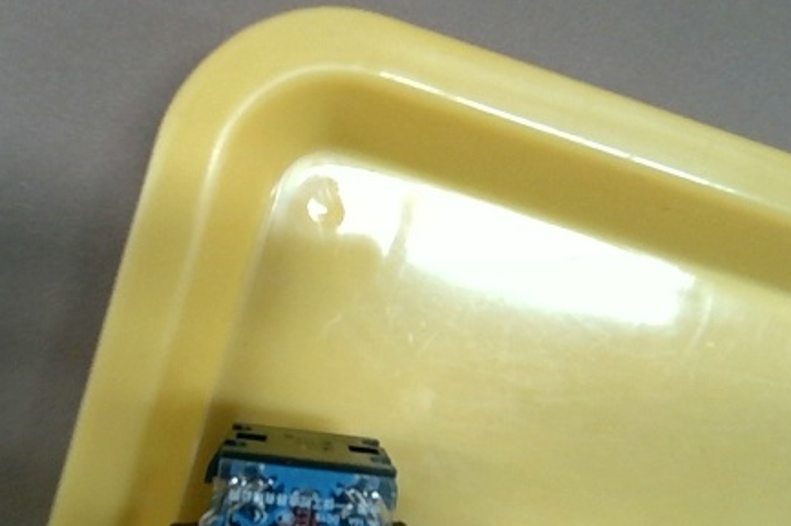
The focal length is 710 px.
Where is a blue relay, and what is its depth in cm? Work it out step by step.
Position in the image: (298, 521)
Opposite edges: (212, 504), (392, 524)
Size in pixels = sqrt((392 - 212)^2 + (524 - 504)^2) = 181 px
Actual size ≈ 3.3 cm
Depth = focal length * actual size / size in pixels = 710 * 3.3 / 181 = 12.9 cm
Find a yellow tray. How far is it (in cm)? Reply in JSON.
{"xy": [614, 324], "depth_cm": 17.8}
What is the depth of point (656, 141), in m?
0.15
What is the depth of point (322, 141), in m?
0.16
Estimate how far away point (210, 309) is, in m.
0.17
